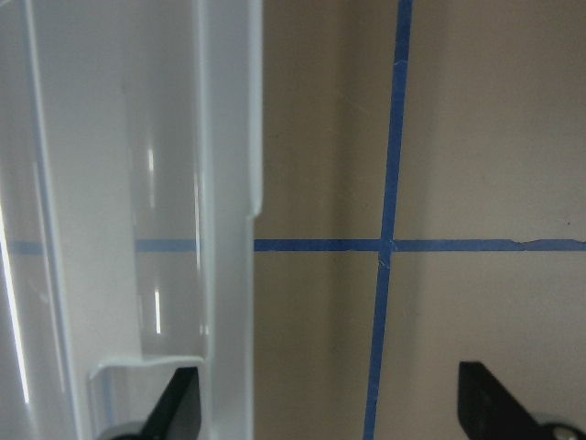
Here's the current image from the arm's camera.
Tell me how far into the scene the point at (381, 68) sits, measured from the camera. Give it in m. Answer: 0.298 meters
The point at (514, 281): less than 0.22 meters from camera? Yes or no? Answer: No
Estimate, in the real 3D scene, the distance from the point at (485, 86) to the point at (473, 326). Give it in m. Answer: 0.195 meters
